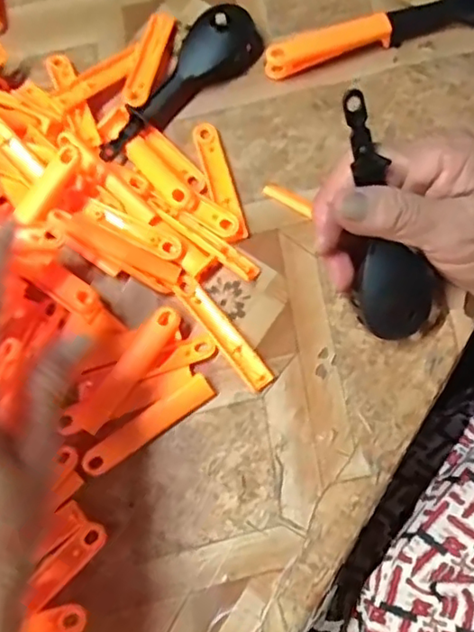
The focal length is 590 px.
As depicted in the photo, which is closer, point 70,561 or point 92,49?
point 70,561

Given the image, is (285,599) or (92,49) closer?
(285,599)

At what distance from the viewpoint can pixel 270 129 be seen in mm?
358

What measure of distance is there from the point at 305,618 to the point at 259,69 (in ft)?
1.011

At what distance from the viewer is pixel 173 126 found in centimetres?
36.0

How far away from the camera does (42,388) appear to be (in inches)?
9.26

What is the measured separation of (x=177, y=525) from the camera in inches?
11.52

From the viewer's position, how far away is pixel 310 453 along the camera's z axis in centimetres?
30.1

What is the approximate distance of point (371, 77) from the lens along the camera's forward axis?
36.6 cm

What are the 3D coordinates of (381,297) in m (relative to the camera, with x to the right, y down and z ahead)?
(0.071, -0.009, 0.293)

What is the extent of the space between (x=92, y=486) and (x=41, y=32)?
282 mm

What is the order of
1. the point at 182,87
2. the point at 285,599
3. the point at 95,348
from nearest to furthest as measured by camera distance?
the point at 285,599, the point at 95,348, the point at 182,87

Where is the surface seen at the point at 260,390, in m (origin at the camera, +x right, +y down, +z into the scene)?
(0.013, 0.040, 0.310)

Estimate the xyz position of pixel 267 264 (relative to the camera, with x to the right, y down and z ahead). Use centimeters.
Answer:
(1.7, -2.9, 33.4)

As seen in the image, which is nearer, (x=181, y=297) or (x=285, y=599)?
(x=285, y=599)

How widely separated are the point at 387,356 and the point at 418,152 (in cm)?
10.8

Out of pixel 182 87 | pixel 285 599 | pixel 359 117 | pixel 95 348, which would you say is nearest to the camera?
pixel 359 117

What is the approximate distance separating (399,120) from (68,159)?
7.69 inches

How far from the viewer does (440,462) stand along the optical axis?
0.378m

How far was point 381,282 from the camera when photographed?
289mm

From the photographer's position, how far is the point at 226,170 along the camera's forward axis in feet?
1.136

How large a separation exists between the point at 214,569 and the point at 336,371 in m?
0.118

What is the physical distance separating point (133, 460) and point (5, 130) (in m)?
0.193
